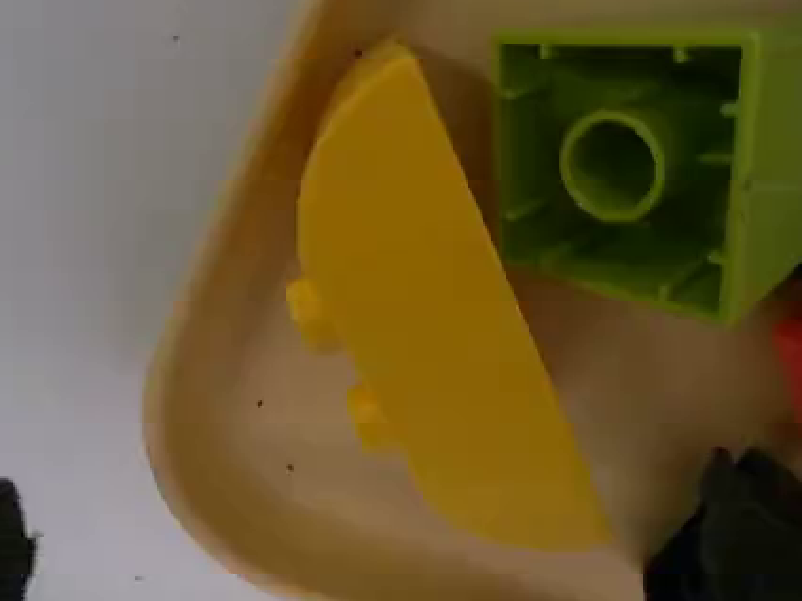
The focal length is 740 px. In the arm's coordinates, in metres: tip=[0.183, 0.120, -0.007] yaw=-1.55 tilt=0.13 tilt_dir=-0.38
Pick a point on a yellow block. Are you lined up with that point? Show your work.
Yellow block: pixel (442, 317)
Where the gripper would land: (357, 402)
Offset right in the picture ≈ 0.009 m
Offset up in the picture ≈ 0.028 m
Picture right, in the arm's axes = (cos(yaw), sin(yaw)) = (cos(-1.55), sin(-1.55)) = (0.021, -1.000)
Picture up, in the arm's axes = (-sin(yaw), cos(yaw)) = (1.000, 0.021)
Move = offset right * picture right + offset up * picture up = 0.009 * (0.021, -1.000) + 0.028 * (1.000, 0.021) = (0.028, -0.008) m
New position = tip + move = (0.183, 0.120) + (0.028, -0.008) = (0.211, 0.112) m
Distance to move = sqrt(0.028^2 + (-0.008)^2) = 0.029 m
Lined up (within 0.02 m)? 0.029 >= 0.02, so no
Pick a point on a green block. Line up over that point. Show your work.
Green block: pixel (774, 165)
Where the gripper would land: (357, 402)
Offset right in the picture ≈ 0.045 m
Offset up in the picture ≈ 0.045 m
Picture right, in the arm's axes = (cos(yaw), sin(yaw)) = (cos(-1.55), sin(-1.55)) = (0.021, -1.000)
Picture up, in the arm's axes = (-sin(yaw), cos(yaw)) = (1.000, 0.021)
Move = offset right * picture right + offset up * picture up = 0.045 * (0.021, -1.000) + 0.045 * (1.000, 0.021) = (0.046, -0.044) m
New position = tip + move = (0.183, 0.120) + (0.046, -0.044) = (0.229, 0.076) m
Distance to move = sqrt(0.046^2 + (-0.044)^2) = 0.064 m
Lined up already (within 0.02 m)? 0.064 >= 0.02, so no
